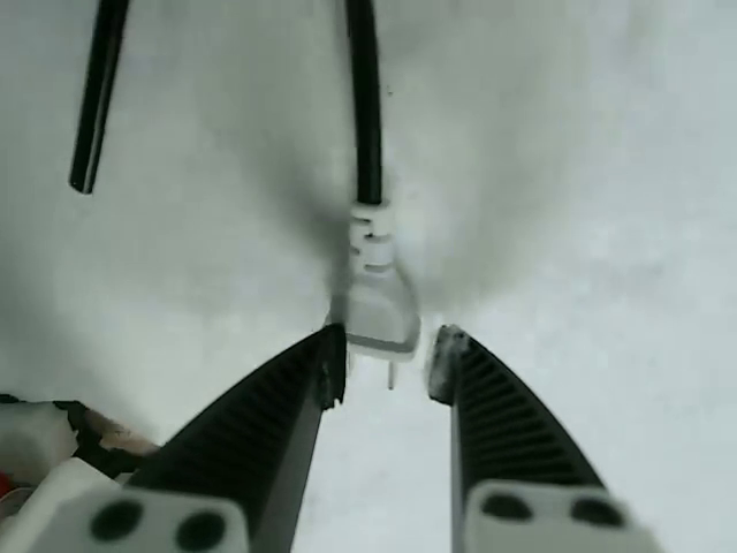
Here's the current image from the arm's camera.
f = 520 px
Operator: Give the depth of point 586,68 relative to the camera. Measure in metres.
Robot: Looks like 0.096 metres.
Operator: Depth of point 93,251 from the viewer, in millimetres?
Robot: Roughly 154 millimetres.
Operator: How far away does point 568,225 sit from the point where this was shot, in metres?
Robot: 0.114 metres or so.
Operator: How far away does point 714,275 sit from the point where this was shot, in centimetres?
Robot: About 11.2 centimetres from the camera.
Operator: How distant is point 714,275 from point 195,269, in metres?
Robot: Straight line: 0.128 metres.
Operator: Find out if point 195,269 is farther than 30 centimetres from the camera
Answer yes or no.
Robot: no
